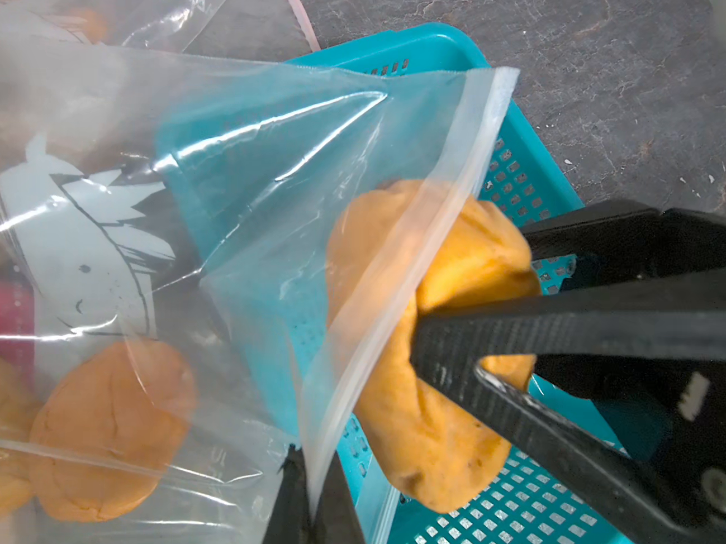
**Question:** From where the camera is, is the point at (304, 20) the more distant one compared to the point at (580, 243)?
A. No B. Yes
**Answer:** B. Yes

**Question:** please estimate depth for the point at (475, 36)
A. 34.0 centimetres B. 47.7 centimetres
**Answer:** B. 47.7 centimetres

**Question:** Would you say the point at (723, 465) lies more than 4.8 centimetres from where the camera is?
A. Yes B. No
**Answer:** A. Yes

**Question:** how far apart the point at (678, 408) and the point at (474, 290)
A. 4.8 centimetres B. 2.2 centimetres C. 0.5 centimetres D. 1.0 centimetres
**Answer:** A. 4.8 centimetres

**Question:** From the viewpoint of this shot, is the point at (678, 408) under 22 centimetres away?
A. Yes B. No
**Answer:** A. Yes

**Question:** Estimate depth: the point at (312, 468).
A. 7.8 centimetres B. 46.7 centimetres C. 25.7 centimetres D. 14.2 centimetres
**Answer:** A. 7.8 centimetres

